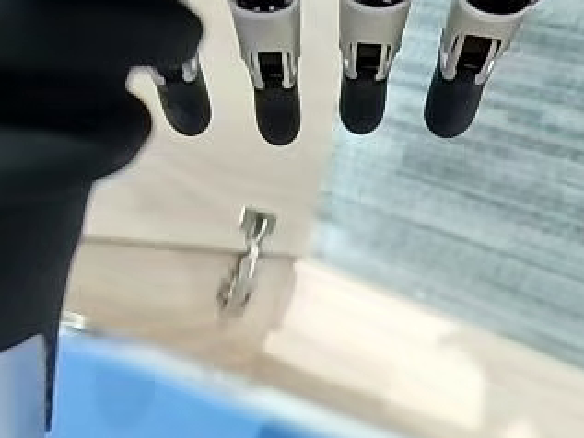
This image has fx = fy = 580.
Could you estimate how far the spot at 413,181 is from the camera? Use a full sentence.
Along the camera's viewing axis, the spot at 413,181 is 0.634 metres out.
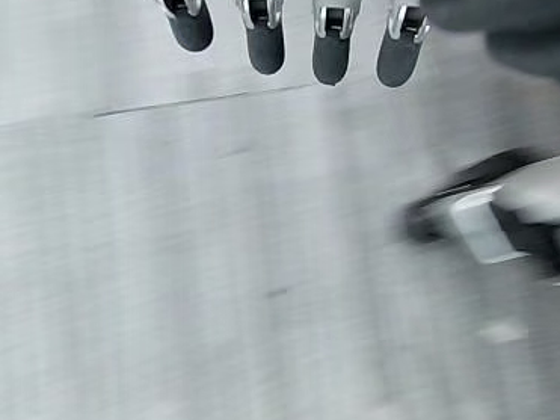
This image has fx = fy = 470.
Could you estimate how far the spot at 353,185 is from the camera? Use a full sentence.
Along the camera's viewing axis, the spot at 353,185 is 0.575 metres out.
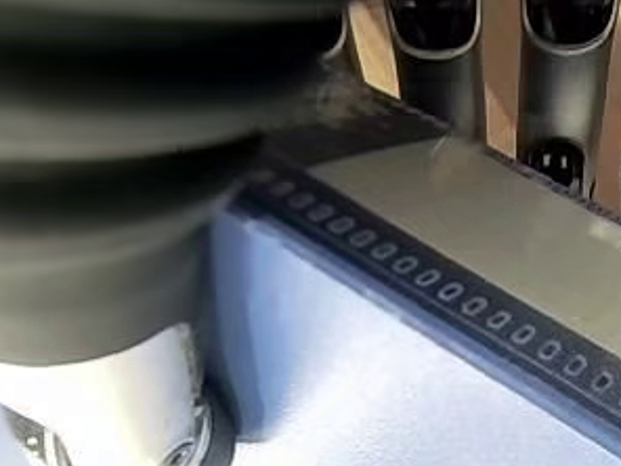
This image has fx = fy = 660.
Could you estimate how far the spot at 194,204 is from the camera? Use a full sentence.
Along the camera's viewing axis, the spot at 194,204 is 0.065 metres out.
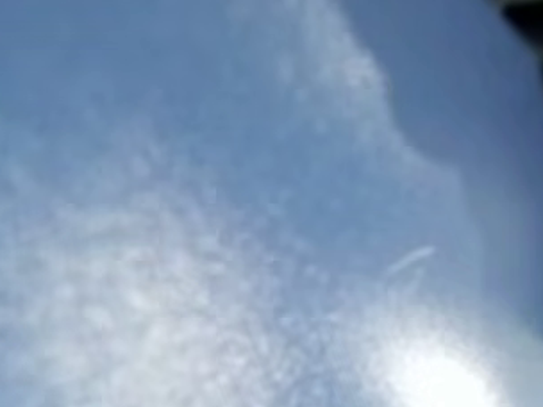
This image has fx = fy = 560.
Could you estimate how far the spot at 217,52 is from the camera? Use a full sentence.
Along the camera's viewing axis, the spot at 217,52 is 0.049 metres out.
